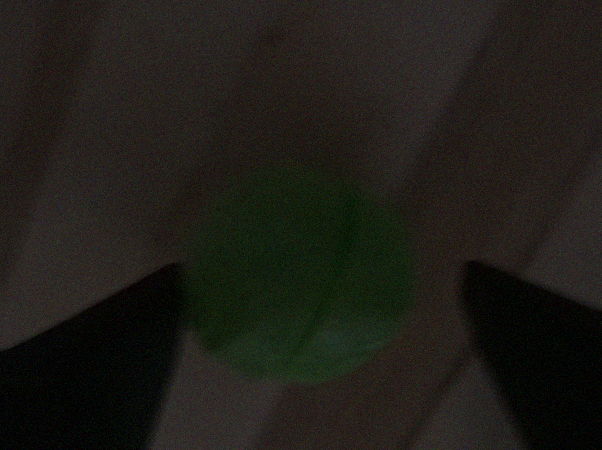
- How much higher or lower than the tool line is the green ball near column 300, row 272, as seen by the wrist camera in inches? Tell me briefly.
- Move 0.4 inches up.
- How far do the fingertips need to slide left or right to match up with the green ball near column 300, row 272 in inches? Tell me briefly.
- 0.3 inches left, approximately.
